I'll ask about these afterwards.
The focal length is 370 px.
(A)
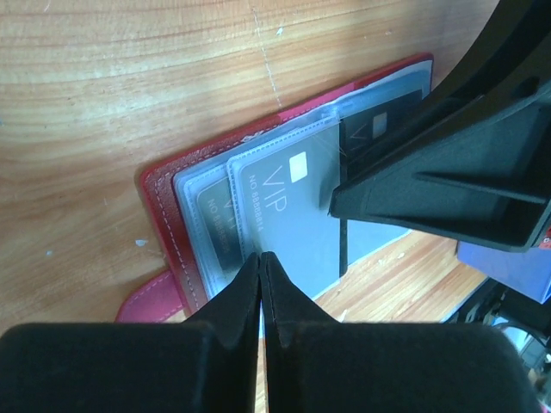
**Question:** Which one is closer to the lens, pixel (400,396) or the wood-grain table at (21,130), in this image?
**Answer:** pixel (400,396)

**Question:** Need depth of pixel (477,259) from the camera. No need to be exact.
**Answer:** around 320mm

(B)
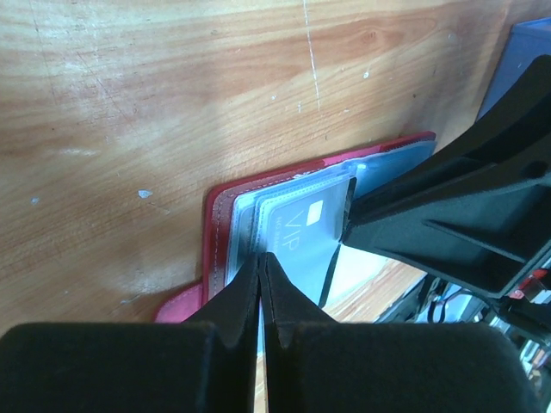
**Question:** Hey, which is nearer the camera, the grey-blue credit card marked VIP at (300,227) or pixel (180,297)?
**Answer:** pixel (180,297)

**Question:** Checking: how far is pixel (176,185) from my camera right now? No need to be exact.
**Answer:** around 114mm

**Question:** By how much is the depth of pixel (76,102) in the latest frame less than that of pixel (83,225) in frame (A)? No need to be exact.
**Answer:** 30mm

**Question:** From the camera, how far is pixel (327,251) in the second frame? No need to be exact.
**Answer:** around 187mm

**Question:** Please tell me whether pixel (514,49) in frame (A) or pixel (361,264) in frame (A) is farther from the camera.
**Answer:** pixel (361,264) in frame (A)

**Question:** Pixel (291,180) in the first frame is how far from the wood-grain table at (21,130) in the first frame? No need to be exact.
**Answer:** around 97mm

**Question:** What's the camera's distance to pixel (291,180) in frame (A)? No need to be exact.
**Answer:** around 158mm

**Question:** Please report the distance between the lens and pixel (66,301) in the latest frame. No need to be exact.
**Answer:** around 105mm

